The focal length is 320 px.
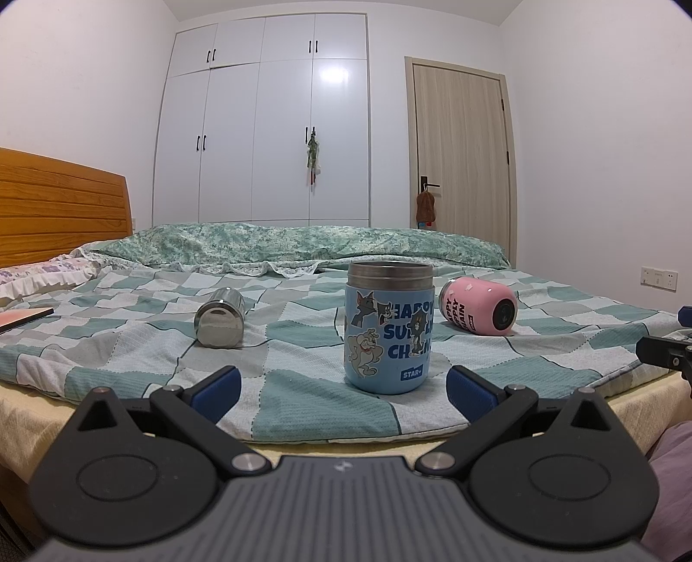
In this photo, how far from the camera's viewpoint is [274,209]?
7.470ft

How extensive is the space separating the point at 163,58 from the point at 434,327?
3.011 meters

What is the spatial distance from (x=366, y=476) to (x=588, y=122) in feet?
7.462

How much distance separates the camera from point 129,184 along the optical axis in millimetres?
1869

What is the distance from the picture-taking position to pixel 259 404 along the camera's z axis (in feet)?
0.781

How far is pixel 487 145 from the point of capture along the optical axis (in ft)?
7.453

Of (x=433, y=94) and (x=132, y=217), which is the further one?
(x=433, y=94)

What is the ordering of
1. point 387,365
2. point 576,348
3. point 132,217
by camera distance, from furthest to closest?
point 132,217 → point 576,348 → point 387,365

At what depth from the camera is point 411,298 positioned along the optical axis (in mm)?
262

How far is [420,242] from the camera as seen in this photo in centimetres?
117.5

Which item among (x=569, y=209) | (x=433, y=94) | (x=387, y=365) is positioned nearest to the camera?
(x=387, y=365)

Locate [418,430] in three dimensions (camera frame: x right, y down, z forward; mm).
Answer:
(50, 98, 204)

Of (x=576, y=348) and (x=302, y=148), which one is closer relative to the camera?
(x=576, y=348)

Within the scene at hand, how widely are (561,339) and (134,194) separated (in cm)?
255.8

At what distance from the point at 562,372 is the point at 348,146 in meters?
2.283

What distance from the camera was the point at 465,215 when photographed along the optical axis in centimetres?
235.2

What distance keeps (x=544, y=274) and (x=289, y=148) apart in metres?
2.107

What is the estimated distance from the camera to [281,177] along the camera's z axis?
224.3 cm

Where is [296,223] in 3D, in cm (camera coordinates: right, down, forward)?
(-35.4, -47.4, 230.0)

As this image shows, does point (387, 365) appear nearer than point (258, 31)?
Yes

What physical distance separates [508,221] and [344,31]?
2.102 metres

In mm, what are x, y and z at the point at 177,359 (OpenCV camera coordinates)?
(-183, 77, 312)

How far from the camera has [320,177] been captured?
225.7 centimetres
